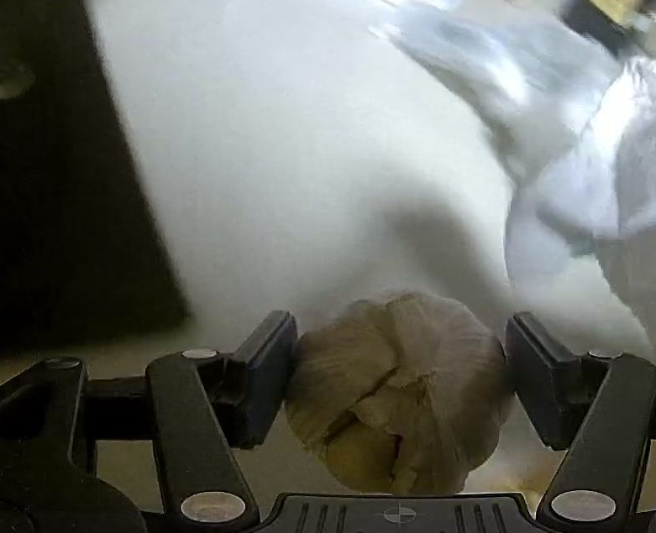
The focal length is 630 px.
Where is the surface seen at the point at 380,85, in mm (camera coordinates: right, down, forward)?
(33, -116, 393)

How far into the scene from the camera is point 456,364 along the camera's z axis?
12.6cm

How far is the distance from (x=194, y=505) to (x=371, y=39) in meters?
0.407

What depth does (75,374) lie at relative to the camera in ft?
0.309

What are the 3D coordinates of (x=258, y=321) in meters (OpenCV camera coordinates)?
(-0.027, 0.022, 0.246)

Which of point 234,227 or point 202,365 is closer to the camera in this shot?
point 202,365

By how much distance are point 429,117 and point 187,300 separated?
22.0cm

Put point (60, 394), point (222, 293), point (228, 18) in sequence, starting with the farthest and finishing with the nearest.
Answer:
point (228, 18) → point (222, 293) → point (60, 394)

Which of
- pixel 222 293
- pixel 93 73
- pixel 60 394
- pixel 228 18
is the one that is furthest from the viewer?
pixel 228 18

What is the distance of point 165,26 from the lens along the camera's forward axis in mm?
342

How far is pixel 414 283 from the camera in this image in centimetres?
29.3

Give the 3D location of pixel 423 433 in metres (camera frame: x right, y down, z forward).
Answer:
(0.018, 0.033, 0.121)

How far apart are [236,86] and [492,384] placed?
10.00 inches

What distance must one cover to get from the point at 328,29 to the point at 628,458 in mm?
391

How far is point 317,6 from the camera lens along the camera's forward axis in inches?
16.88

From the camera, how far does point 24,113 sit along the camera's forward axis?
251 millimetres

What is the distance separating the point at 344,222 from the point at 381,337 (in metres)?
0.172

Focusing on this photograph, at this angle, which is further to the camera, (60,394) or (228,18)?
(228,18)

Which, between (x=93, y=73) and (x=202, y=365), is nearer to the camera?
(x=202, y=365)

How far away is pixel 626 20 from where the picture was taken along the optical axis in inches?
22.89

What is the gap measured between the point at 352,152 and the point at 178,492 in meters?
0.283

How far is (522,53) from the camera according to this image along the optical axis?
388 millimetres

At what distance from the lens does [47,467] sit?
70 millimetres
